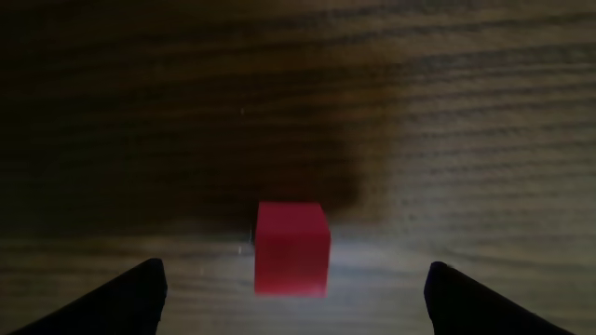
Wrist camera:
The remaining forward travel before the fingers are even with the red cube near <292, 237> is 0.009 m.
